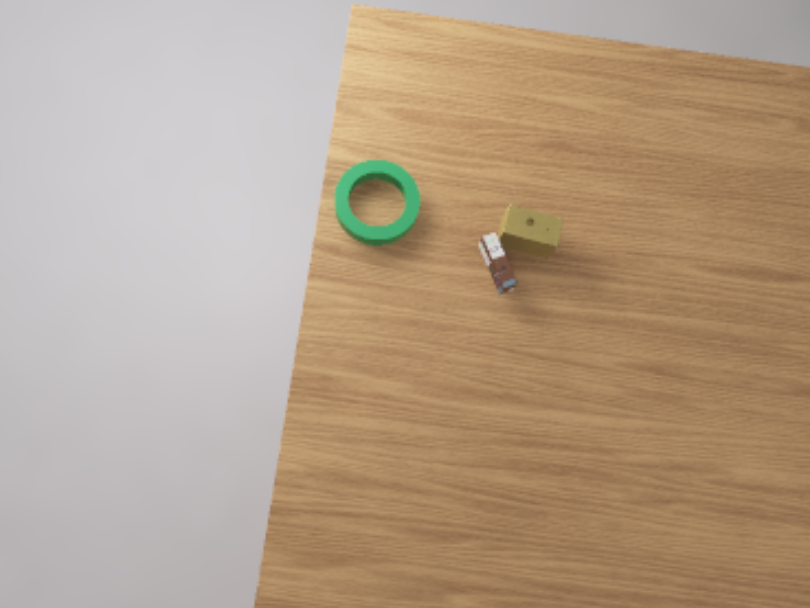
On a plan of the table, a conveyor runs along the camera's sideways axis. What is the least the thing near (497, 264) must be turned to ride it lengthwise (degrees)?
around 69°
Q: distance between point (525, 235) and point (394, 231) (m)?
around 0.166m
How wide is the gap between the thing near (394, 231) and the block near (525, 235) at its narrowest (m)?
around 0.109m
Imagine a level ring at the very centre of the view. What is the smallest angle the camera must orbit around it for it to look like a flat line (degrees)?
around 75°
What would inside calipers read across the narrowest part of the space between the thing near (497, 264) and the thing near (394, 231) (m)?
around 0.088m
